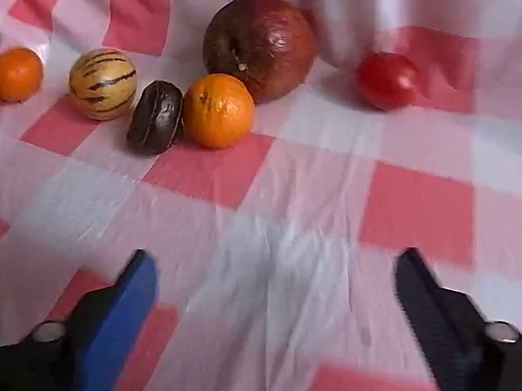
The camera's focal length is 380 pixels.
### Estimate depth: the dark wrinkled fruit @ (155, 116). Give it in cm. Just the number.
18.7

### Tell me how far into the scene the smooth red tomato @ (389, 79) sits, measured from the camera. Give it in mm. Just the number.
214

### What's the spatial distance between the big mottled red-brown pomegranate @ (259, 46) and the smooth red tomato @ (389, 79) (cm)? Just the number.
7.8

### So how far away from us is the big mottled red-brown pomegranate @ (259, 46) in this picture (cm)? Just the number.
19.8

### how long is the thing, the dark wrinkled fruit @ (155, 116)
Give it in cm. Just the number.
4.1

